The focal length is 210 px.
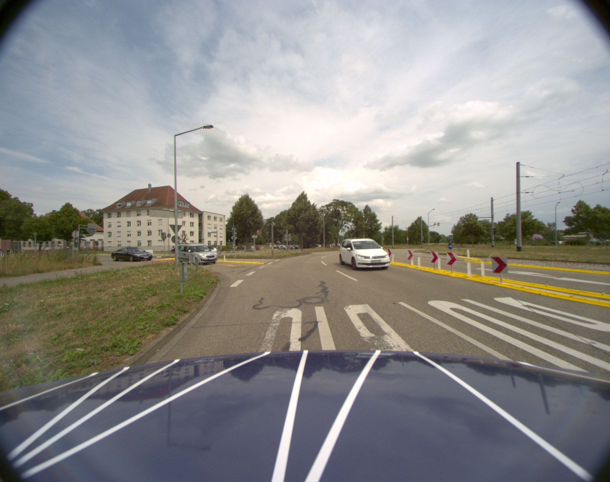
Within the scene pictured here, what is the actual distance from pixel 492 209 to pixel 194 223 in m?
69.9

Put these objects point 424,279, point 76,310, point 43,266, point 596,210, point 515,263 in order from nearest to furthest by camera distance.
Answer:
point 76,310 → point 424,279 → point 515,263 → point 43,266 → point 596,210

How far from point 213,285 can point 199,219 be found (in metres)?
64.2

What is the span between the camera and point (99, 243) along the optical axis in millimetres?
62044

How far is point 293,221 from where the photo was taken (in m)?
42.7

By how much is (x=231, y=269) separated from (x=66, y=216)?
56165 millimetres

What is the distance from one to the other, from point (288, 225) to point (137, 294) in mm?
34322

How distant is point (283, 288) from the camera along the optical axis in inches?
310

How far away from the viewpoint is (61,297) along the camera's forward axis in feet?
22.8

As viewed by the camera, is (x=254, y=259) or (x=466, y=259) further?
(x=254, y=259)

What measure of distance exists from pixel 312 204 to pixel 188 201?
39.8 m

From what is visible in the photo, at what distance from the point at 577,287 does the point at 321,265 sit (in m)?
10.3

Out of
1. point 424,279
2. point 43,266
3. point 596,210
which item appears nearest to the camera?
point 424,279

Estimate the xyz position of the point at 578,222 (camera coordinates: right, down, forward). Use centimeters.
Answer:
(6208, -476, 4882)

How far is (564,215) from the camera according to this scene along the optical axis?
48.8 m

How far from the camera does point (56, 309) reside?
5660 mm

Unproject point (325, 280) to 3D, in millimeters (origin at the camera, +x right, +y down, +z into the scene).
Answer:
(792, 1488, 8637)

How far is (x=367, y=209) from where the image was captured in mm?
54465

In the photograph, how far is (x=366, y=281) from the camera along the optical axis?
8.20 metres

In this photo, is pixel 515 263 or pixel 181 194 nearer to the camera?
pixel 515 263

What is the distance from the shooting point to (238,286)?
8.47 meters

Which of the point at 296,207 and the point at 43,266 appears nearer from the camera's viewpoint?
the point at 43,266

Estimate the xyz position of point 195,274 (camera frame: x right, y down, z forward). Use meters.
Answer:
(-4.77, 1.33, 9.23)
